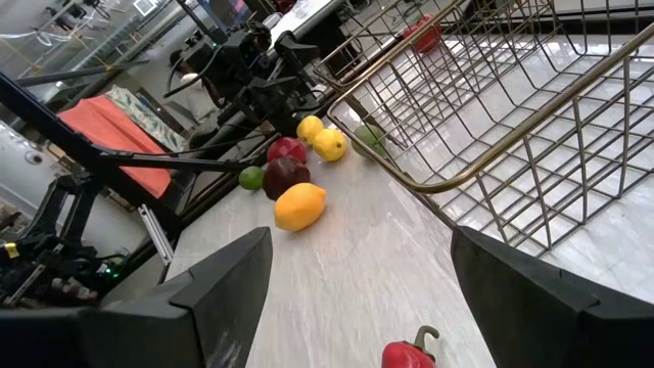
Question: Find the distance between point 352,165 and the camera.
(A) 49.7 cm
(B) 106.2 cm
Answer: (A) 49.7 cm

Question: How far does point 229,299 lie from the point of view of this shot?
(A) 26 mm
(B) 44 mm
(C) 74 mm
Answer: (C) 74 mm

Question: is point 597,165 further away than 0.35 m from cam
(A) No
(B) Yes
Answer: (A) No

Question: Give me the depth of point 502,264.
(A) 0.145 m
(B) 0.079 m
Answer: (B) 0.079 m

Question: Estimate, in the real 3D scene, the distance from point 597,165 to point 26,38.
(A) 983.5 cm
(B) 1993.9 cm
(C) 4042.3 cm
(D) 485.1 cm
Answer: (D) 485.1 cm

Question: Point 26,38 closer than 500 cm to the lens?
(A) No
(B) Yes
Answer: (B) Yes

